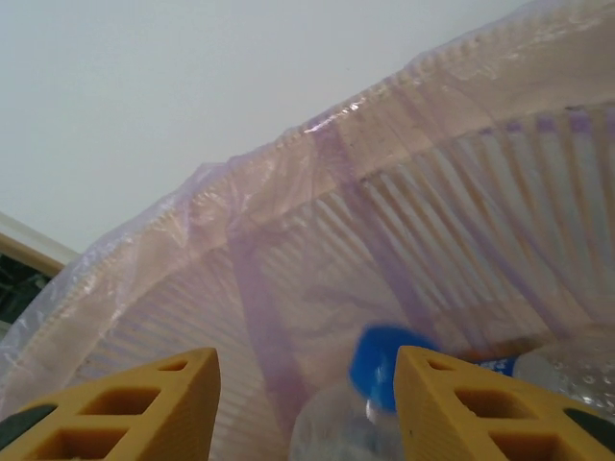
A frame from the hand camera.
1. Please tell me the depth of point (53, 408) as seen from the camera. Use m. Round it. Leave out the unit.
0.06
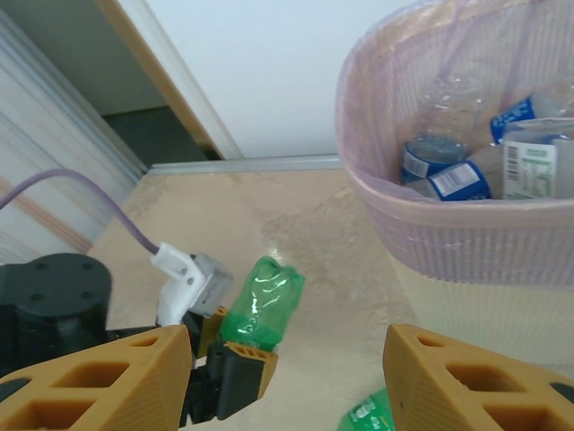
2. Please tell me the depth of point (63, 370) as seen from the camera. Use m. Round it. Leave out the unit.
0.07
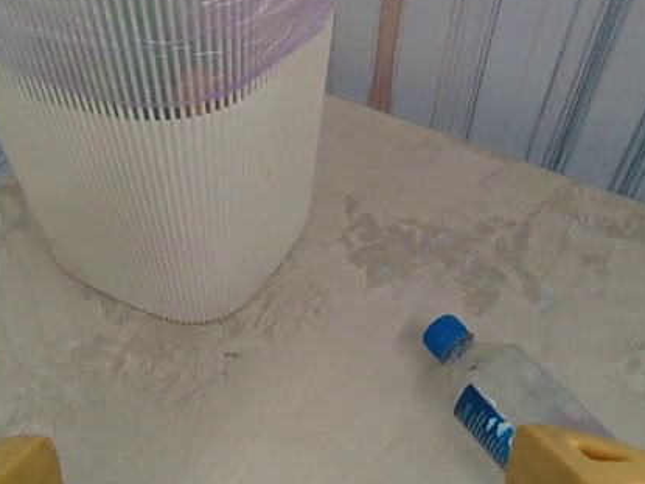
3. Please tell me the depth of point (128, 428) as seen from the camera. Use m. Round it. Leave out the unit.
0.41
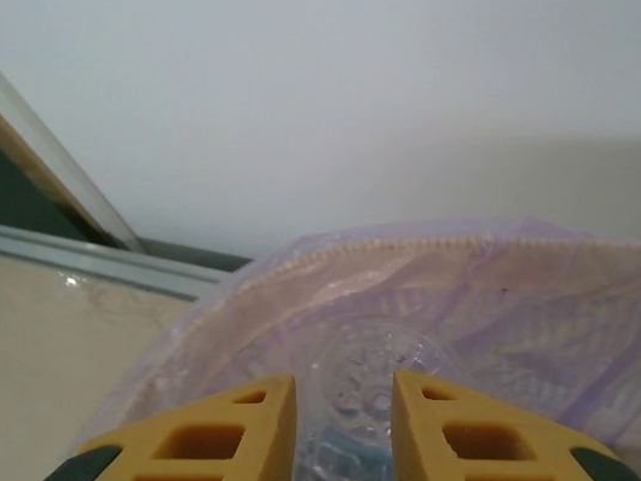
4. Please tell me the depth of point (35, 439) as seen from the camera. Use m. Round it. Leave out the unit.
0.49
